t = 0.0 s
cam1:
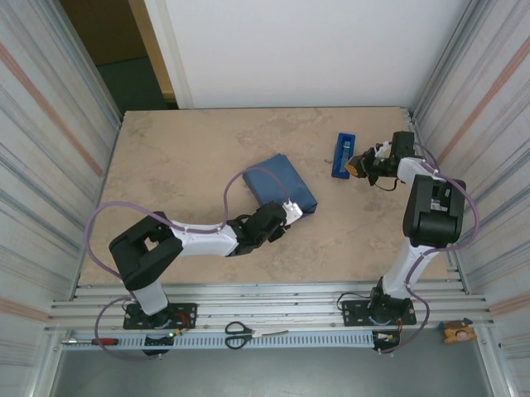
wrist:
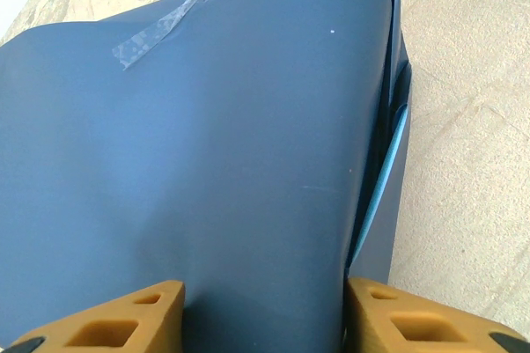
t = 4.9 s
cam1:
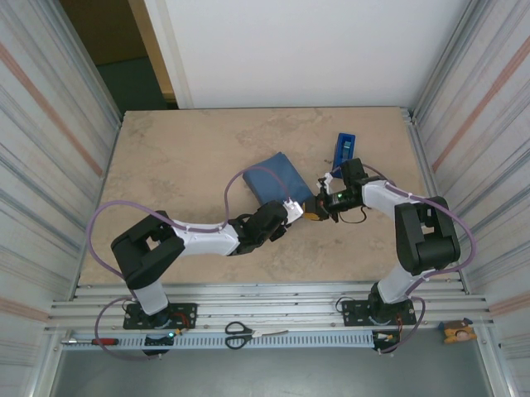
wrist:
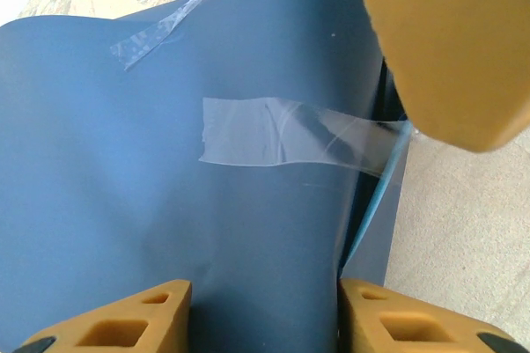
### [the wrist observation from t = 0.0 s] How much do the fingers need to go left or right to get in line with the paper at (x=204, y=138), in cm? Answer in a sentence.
To be in line with the paper at (x=204, y=138), the fingertips should slide 1.8 cm to the left.

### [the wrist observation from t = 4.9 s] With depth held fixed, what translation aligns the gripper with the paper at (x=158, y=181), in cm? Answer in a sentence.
The end effector points straight at the paper at (x=158, y=181) after shifting 3.3 cm to the left and 2.2 cm up.

